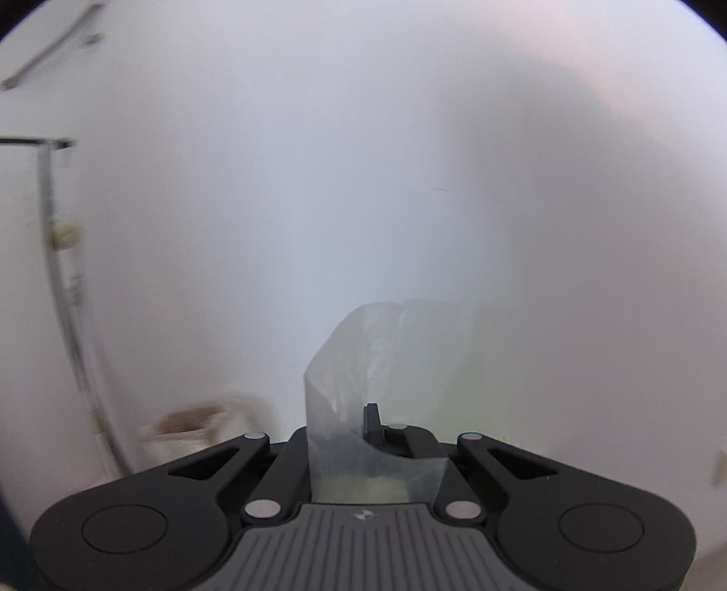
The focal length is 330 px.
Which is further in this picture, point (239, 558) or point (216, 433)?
point (216, 433)

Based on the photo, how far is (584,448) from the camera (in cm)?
40.9

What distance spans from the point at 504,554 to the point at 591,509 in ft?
0.073

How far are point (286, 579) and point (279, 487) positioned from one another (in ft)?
0.081

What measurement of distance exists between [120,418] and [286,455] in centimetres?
84.2

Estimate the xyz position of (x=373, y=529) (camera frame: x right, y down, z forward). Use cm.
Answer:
(0.2, 3.6, 5.0)

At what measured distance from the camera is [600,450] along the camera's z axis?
1.308 ft

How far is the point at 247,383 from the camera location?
542 mm

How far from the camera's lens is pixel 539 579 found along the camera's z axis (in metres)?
0.034

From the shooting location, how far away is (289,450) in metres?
0.078

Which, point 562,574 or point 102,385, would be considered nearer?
point 562,574

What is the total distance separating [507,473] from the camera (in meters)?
0.064

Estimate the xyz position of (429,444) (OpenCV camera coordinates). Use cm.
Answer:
(1.8, 3.3, 8.3)

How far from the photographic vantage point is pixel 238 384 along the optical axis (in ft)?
1.796

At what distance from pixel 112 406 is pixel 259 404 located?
46.1 cm

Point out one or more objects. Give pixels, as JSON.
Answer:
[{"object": "bag", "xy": [364, 355]}]

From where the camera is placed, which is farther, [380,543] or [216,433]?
[216,433]

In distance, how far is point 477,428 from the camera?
45.4 centimetres
